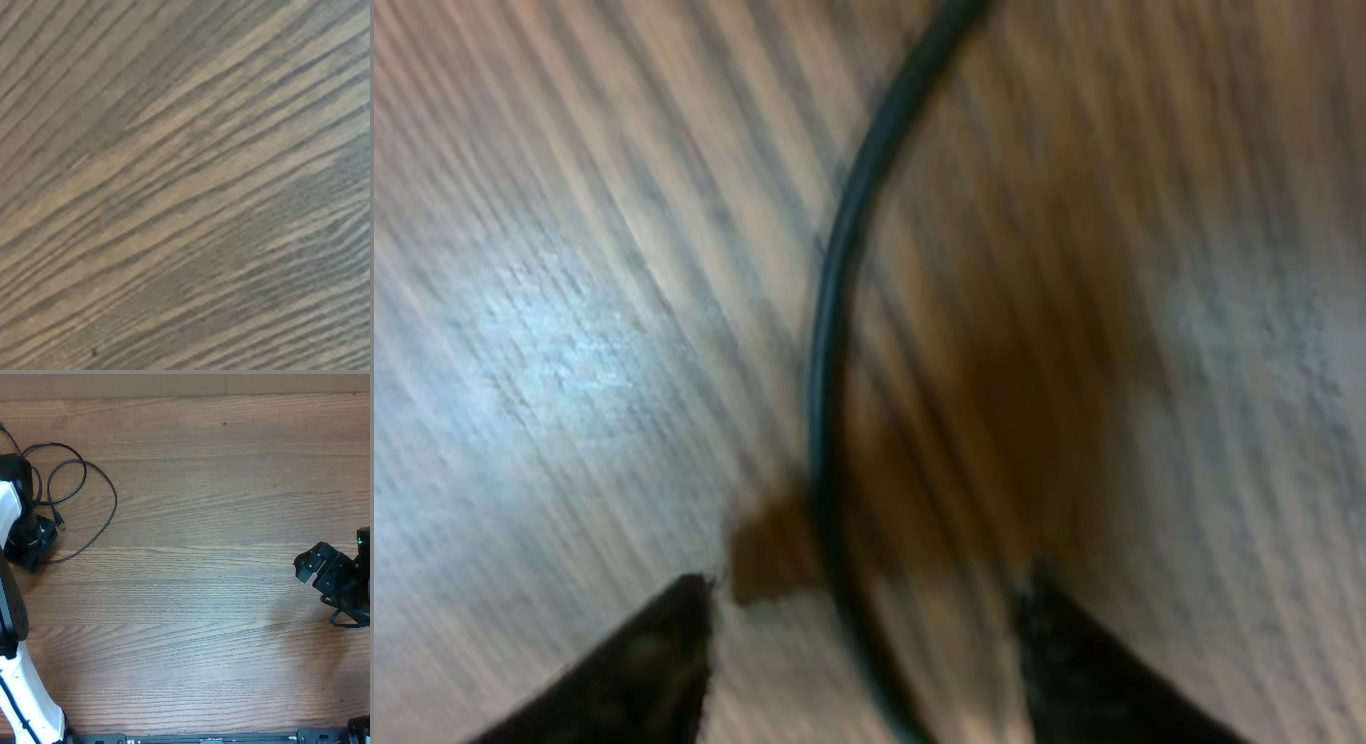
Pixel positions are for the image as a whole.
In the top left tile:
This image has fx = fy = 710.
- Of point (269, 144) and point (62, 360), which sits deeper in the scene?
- point (62, 360)
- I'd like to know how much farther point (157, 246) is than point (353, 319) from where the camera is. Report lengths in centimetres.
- about 4.6 centimeters
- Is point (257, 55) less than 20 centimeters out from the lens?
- nope
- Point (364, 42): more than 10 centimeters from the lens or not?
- yep
